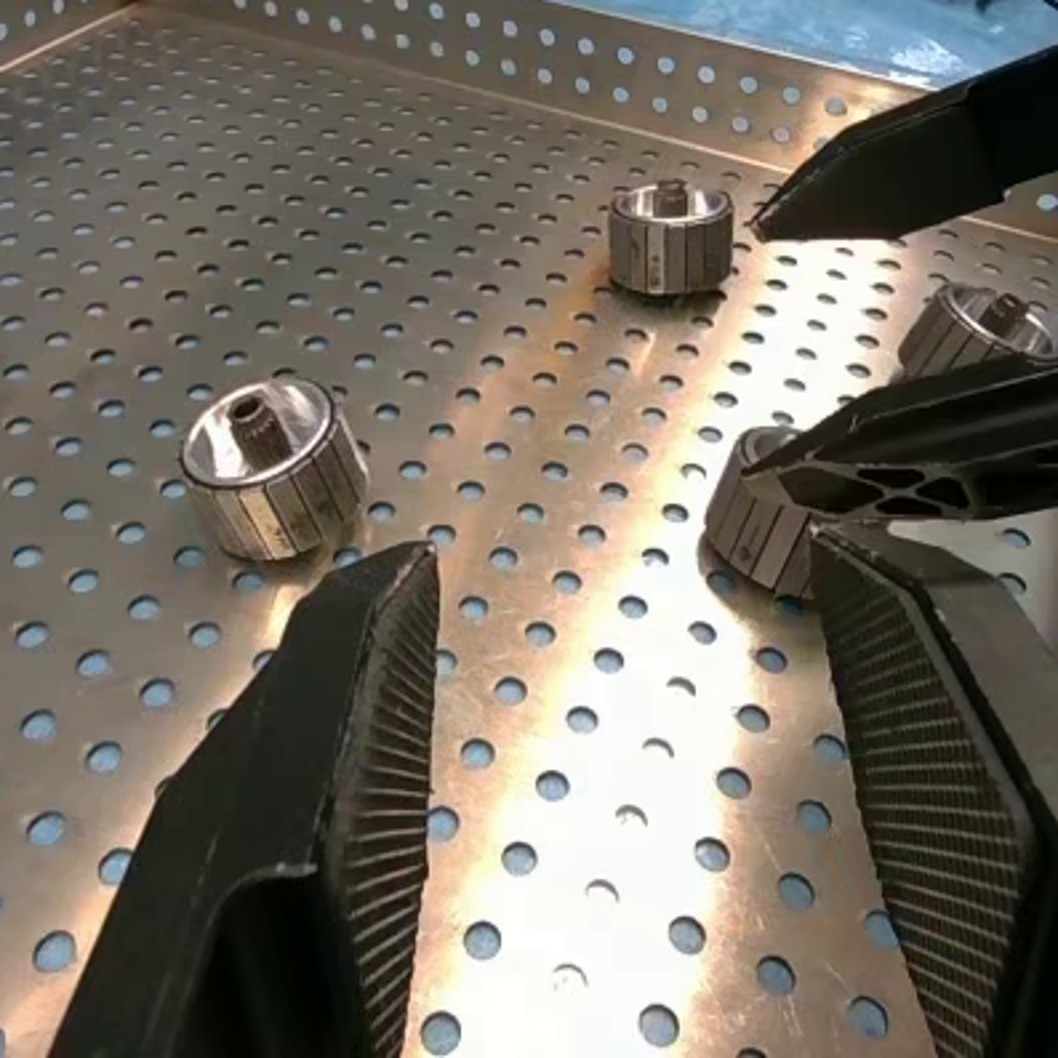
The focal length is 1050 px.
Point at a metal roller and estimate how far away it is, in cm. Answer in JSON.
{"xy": [273, 465], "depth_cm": 22.3}
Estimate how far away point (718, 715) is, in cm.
20.1
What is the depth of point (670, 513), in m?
0.24
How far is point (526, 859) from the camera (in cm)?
18.1
